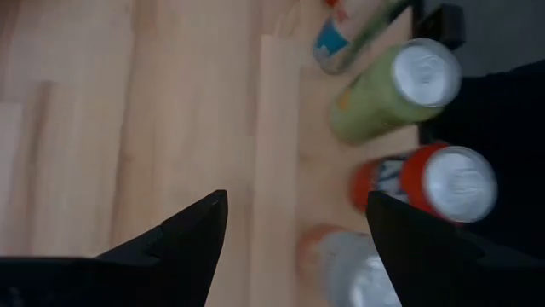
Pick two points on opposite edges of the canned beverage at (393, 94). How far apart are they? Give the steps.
Actual size: about 5.8 cm
Endpoints: (380, 56), (405, 125)
Apparent size = sqrt((405 - 380)^2 + (125 - 56)^2) = 73 px
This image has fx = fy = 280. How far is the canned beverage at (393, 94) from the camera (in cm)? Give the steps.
Distance = focal length * actual size / apparent size = 280 * 5.8 / 73 = 22.2 cm
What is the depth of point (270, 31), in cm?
32.2
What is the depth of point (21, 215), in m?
0.25
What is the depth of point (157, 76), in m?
0.29
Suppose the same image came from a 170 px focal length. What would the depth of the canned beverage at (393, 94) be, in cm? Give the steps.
Distance = focal length * actual size / apparent size = 170 * 5.8 / 73 = 13.5 cm
